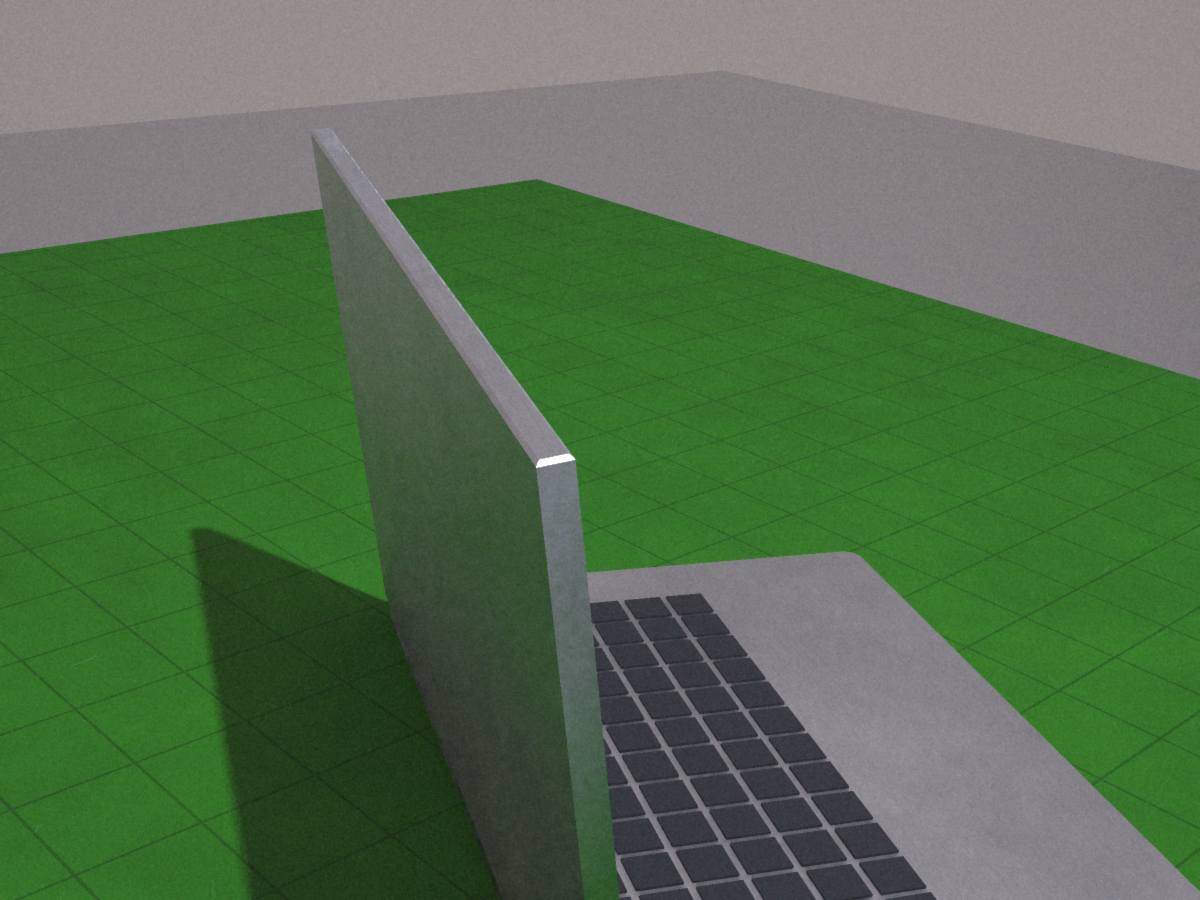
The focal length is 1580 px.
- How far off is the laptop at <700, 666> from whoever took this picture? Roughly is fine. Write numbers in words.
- six hundred twenty-eight millimetres
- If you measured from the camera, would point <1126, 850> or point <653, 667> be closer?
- point <1126, 850>
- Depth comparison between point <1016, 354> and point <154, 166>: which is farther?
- point <154, 166>
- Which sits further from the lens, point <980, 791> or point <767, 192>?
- point <767, 192>
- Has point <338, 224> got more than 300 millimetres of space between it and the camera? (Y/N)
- Y
